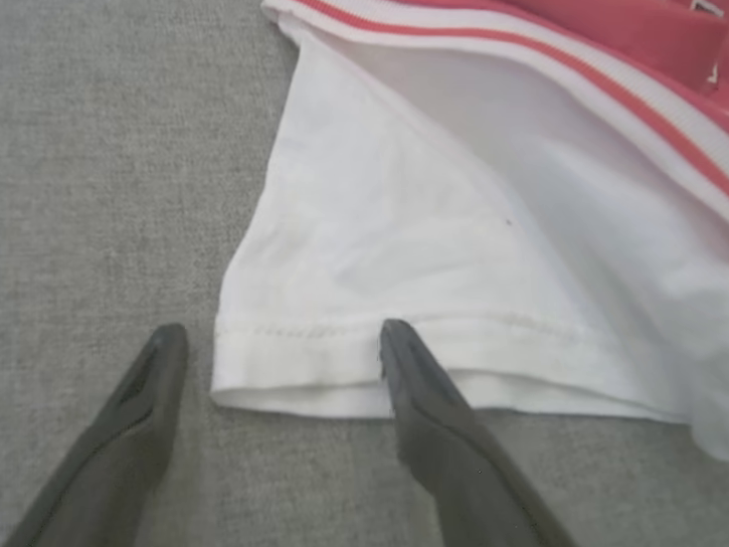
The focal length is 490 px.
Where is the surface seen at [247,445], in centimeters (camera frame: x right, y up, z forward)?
(-2.2, -3.3, 9.1)

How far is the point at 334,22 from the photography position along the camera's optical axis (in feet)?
0.449

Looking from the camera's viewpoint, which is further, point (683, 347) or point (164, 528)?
point (683, 347)

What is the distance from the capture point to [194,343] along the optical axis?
0.096 meters

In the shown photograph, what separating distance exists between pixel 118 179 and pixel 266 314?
0.047 m

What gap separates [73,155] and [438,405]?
0.095m

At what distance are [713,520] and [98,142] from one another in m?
0.172

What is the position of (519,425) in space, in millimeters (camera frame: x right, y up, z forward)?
(35, -35, 117)

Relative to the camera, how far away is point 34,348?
0.084 m

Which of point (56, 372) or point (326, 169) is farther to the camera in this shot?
point (326, 169)

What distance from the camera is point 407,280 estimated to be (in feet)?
0.384

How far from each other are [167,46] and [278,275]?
7.5 cm

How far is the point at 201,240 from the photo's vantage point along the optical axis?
0.348 feet

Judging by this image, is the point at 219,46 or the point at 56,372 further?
the point at 219,46

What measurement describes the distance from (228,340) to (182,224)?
0.099 ft

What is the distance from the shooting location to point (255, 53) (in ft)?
0.458

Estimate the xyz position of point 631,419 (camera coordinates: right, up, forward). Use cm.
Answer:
(6.5, -3.6, 12.9)

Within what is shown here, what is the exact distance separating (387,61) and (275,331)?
0.081 m

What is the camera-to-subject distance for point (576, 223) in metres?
0.128

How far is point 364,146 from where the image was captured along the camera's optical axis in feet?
0.415

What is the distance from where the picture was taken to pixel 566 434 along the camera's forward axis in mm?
120

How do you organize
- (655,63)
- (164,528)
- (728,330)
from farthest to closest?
(655,63)
(728,330)
(164,528)

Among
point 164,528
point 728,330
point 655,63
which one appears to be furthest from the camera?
point 655,63
